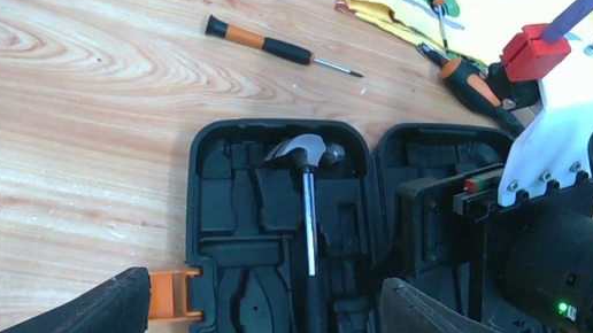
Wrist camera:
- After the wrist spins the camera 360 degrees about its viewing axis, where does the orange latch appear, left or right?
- left
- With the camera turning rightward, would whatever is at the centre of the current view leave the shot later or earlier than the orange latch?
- later
